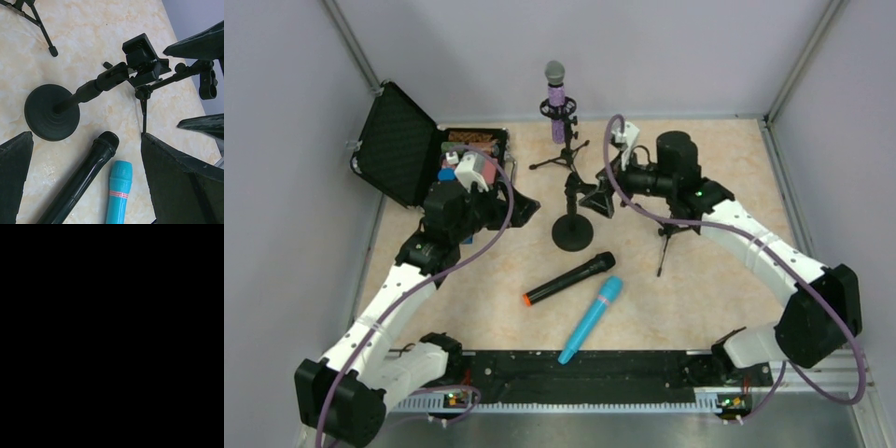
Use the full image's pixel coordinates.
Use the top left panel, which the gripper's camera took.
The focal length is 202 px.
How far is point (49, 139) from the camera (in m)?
0.367
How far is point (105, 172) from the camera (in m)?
0.423
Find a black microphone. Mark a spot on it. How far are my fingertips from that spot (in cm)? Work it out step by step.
Where the fingertips would meet: at (84, 138), depth ≈ 14.9 cm
Black microphone: at (84, 175), depth ≈ 35.8 cm
Ahead = object depth - fingertip depth = 35.8 - 14.9 = 20.9 cm
Right of the fingertips ≈ 0.0 cm
Down from the fingertips ≈ 9.3 cm
Straight-line distance = √(ahead² + right² + down²) = √(20.9² + 0.0² + 9.3²) = 22.9 cm
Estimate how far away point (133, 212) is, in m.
0.438
